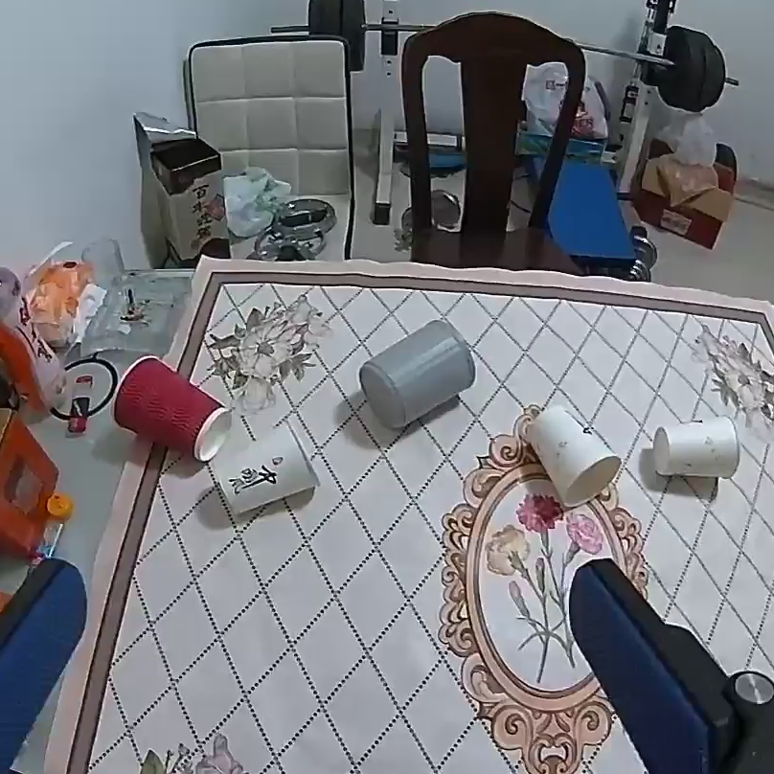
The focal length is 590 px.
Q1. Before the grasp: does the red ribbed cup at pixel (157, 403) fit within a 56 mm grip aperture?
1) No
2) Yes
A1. 1)

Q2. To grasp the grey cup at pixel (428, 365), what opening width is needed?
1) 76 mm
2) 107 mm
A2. 1)

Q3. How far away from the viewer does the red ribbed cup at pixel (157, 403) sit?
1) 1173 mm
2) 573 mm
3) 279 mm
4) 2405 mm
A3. 2)

